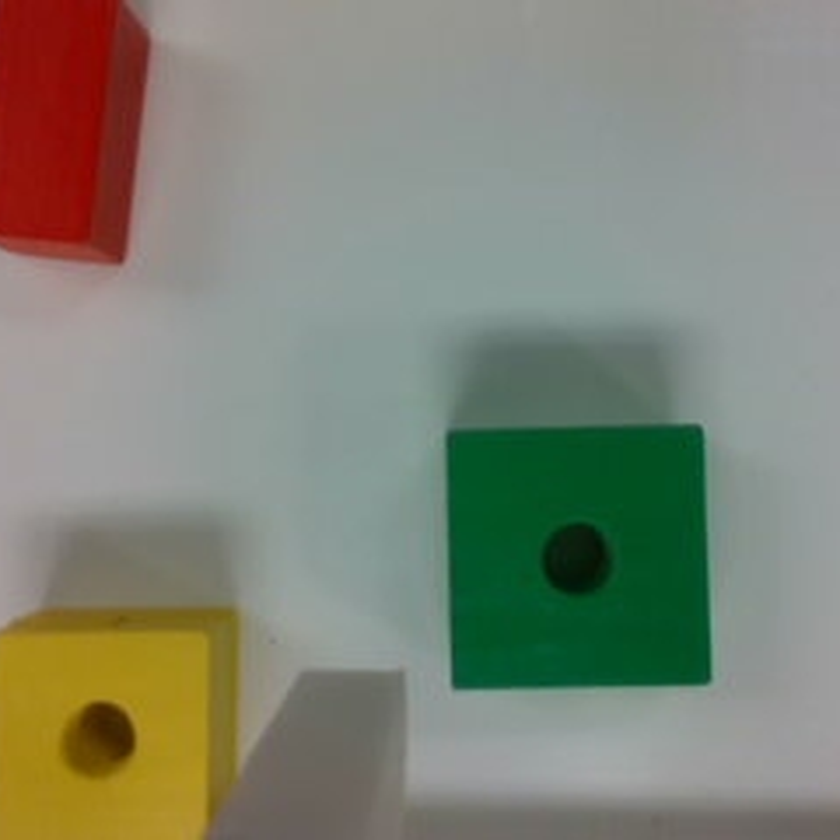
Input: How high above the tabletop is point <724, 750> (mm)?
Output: About 0 millimeters
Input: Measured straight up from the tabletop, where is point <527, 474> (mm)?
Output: About 29 millimeters
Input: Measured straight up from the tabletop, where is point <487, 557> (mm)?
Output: About 29 millimeters
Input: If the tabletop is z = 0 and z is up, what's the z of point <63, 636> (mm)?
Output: About 30 millimeters
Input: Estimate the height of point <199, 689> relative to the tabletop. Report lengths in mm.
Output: About 29 millimeters
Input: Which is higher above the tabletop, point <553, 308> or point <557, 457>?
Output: Point <557, 457>
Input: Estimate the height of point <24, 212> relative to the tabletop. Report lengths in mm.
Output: About 28 millimeters
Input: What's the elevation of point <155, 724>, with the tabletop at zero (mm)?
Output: About 29 millimeters
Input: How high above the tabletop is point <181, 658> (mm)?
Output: About 29 millimeters
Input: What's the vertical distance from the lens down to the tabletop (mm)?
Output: About 276 millimeters
